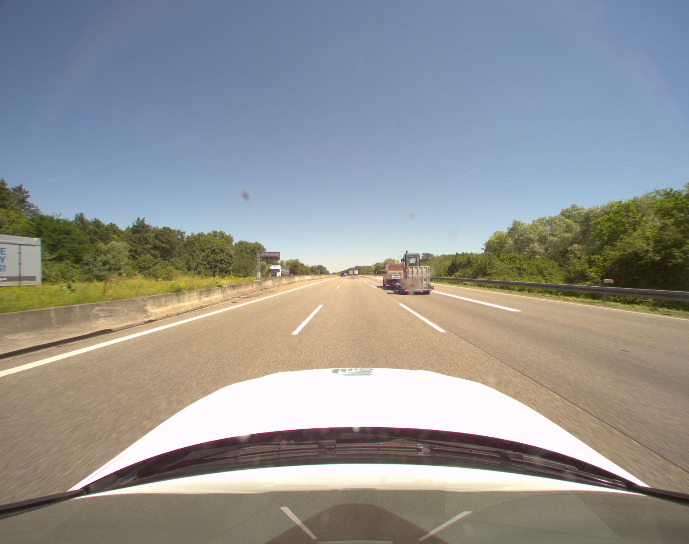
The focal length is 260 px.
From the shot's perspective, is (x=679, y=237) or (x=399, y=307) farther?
(x=679, y=237)

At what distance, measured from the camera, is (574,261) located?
14.9m

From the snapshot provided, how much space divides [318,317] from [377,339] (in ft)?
11.4

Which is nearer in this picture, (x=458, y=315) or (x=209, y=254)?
(x=458, y=315)

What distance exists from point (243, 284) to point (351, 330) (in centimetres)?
1480

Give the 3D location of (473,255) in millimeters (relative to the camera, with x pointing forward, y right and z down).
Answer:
(35936, 17331, -1993)

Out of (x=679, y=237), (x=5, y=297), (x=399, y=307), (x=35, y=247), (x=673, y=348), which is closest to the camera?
(x=673, y=348)

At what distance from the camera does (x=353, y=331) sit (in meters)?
6.50

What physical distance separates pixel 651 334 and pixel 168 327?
475 inches

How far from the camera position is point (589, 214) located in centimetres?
3776

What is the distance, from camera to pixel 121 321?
7517mm

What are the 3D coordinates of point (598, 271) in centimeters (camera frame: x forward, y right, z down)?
(1442, 1394, 7)

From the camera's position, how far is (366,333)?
20.7 feet

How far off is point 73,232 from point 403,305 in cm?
4936

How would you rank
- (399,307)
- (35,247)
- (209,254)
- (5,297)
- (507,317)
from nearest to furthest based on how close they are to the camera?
(5,297) → (507,317) → (399,307) → (35,247) → (209,254)

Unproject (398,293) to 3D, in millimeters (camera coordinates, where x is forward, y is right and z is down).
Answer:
(17718, 3411, 1574)

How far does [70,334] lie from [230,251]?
62397 millimetres

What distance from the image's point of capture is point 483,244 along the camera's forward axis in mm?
35044

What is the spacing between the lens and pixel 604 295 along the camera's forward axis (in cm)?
1288

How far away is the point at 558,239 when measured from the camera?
40.3 meters

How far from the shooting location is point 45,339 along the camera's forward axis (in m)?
5.58

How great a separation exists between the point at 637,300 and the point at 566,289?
2.41 metres
